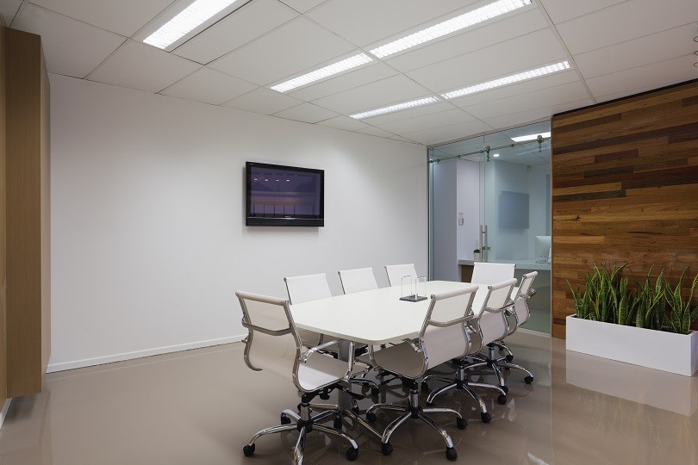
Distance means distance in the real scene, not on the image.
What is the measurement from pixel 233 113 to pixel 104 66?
5.34ft

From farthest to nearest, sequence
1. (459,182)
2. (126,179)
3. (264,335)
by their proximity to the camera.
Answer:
(459,182) → (126,179) → (264,335)

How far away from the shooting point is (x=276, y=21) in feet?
10.3

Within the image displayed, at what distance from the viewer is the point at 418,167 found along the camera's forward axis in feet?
25.2

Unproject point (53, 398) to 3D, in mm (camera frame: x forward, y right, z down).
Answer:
(3497, -2513, 1413)

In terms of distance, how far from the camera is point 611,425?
9.90ft

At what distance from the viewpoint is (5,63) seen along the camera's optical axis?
3058mm

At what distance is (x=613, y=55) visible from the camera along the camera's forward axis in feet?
12.2

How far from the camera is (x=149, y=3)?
286 cm

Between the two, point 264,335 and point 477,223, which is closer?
point 264,335

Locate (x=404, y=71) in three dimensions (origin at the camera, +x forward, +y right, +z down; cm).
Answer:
(413, 55, -160)

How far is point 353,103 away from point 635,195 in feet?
11.5

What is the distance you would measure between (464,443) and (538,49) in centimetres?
323

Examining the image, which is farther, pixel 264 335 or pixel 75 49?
pixel 75 49

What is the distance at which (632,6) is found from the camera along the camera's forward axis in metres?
2.91

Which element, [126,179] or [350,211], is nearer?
[126,179]

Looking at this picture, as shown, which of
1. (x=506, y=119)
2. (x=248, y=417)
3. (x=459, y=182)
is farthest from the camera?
(x=459, y=182)

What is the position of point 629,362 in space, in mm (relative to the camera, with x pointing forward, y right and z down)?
(4460, 3016, 1405)

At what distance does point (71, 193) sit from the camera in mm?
4231

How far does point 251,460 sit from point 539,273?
15.8 feet

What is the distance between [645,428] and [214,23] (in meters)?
4.36

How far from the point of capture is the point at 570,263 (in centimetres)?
545

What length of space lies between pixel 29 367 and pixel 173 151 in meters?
2.66
